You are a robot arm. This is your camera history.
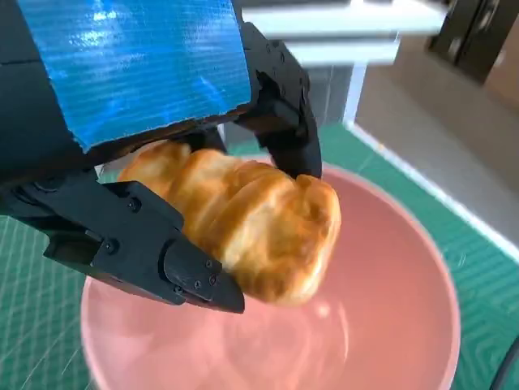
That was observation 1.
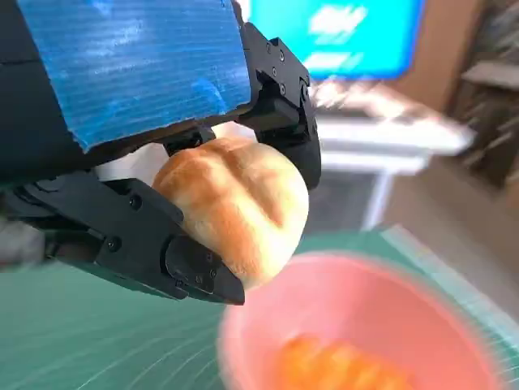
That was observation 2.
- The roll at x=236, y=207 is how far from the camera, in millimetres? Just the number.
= 123
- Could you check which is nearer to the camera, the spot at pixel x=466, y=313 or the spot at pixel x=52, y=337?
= spot at pixel x=52, y=337
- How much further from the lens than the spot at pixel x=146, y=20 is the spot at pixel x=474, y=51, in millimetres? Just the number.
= 2650
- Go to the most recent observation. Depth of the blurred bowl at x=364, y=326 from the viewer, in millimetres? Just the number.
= 310
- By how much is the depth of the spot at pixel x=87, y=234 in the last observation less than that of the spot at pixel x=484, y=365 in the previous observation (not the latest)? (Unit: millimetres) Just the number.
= 149
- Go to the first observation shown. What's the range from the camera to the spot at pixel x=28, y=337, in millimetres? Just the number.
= 236
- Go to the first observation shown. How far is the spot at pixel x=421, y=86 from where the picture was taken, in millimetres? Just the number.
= 2308
